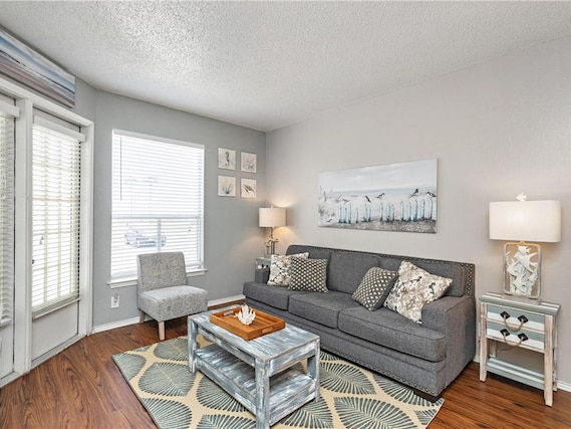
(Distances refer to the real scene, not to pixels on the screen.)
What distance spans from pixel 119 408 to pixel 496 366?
2804 millimetres

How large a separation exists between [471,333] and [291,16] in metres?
2.91

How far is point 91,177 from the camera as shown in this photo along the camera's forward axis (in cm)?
322

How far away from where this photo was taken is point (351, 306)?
9.47ft

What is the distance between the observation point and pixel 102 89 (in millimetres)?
3334

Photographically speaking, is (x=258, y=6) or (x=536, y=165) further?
(x=536, y=165)

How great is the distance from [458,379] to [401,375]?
0.57m

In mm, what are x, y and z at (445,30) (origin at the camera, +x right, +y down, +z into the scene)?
(1171, -1354, 2336)

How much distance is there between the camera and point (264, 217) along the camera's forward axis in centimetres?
446

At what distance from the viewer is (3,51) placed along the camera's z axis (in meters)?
2.17

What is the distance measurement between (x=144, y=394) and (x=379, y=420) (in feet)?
5.38

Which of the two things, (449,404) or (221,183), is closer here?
(449,404)

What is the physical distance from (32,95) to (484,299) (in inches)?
157

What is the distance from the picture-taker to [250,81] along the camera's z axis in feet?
10.4

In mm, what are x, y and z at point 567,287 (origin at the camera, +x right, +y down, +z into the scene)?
(2121, 552, 2430)

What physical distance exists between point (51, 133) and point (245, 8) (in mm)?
2124

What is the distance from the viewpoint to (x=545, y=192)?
8.28 ft

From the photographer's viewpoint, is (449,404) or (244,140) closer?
(449,404)

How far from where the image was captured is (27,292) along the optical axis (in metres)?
2.42

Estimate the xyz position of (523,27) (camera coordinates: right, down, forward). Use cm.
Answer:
(172, -136, 233)

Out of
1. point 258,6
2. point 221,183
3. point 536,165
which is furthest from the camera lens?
point 221,183

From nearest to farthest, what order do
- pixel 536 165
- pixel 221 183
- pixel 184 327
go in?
pixel 536 165 → pixel 184 327 → pixel 221 183

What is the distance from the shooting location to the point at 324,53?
2.63 m
